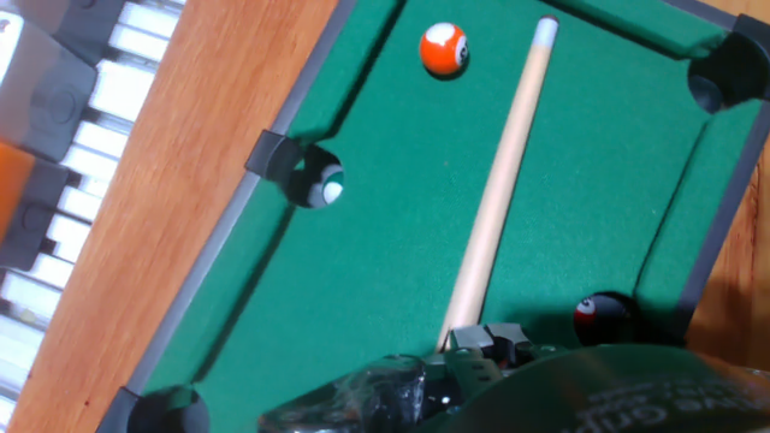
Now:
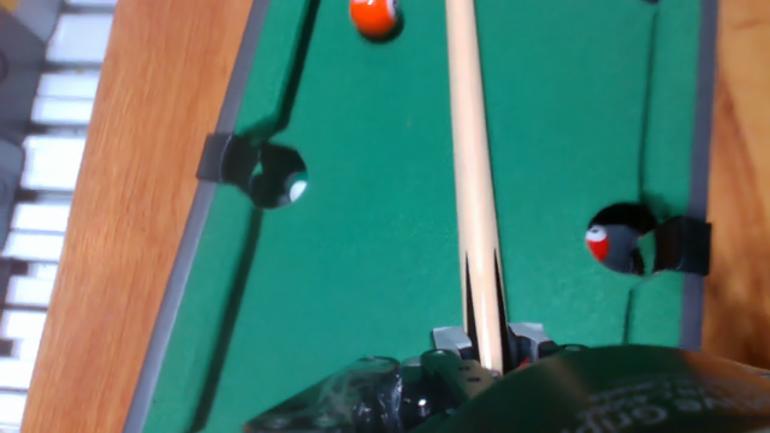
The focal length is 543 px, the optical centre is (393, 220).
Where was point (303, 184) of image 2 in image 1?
[339, 189]
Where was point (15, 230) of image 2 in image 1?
[75, 144]
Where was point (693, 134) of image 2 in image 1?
[697, 254]
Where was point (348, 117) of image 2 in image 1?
[393, 141]
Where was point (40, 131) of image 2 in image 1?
[114, 56]
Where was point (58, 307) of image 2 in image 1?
[100, 225]
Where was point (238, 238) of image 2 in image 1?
[268, 232]
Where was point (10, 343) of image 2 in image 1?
[53, 243]
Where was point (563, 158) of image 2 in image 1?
[575, 236]
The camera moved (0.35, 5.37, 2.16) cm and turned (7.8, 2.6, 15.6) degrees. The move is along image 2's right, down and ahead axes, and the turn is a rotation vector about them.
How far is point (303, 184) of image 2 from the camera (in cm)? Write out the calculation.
In image 1: (339, 189)
Lens distortion: small
Corrected for the turn = (339, 189) rotated by (-7.8, -2.6, -15.6) degrees = (318, 281)
Shift in y = 281 - 184 = 97 px
Pixels from centre = 281 - 220 = 61 px
Depth = (focal length × move down - pixels from centre × move ahead) / shift = (543 × 5.37 - 61 × 2.16) / 97 = (2915.91 - 131.76) / 97 = 2784.15 / 97 = 28.7 cm
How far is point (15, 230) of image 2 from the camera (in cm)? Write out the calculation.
In image 1: (75, 144)
Lens distortion: small
Corrected for the turn = (75, 144) rotated by (-7.8, -2.6, -15.6) degrees = (42, 310)
Shift in y = 310 - 230 = 80 px
Pixels from centre = 310 - 220 = 90 px
Depth = (focal length × move down - pixels from centre × move ahead) / shift = (543 × 5.37 - 90 × 2.16) / 80 = (2915.91 - 194.4) / 80 = 2721.51 / 80 = 34.0 cm
